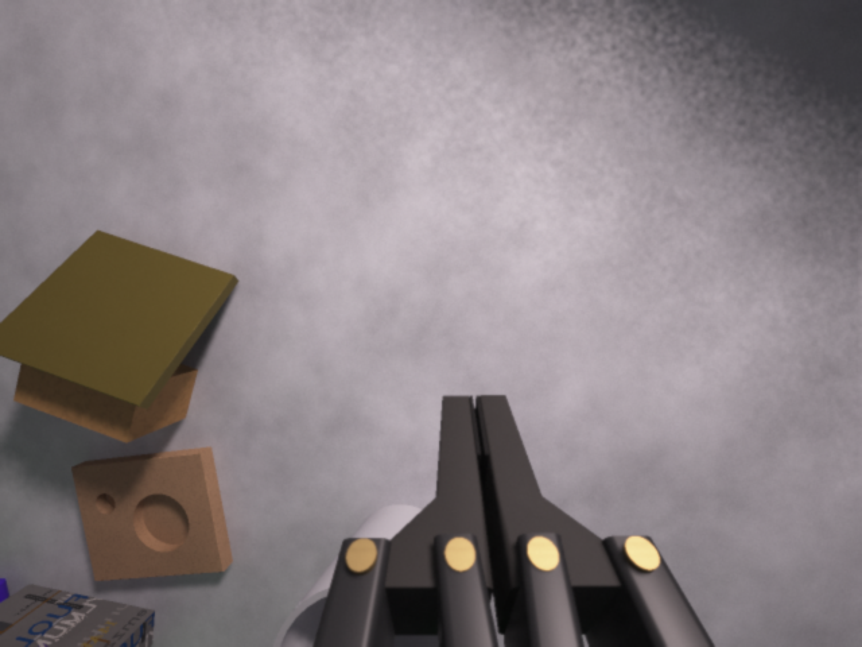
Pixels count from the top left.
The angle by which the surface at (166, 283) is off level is 32 degrees.
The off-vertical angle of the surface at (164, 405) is 0 degrees.
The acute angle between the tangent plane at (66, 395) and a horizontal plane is 0 degrees.
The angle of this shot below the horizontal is 84 degrees.
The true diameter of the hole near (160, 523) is 0.04 m.
